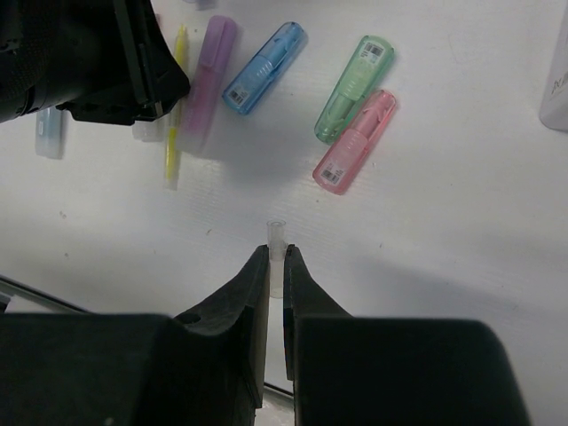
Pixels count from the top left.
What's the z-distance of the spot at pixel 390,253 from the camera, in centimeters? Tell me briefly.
Roughly 26.3 centimetres.
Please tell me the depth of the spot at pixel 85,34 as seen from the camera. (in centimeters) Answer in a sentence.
The depth is 18.2 centimetres.
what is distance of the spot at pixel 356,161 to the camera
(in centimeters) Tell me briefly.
Somewhere near 25.9 centimetres.
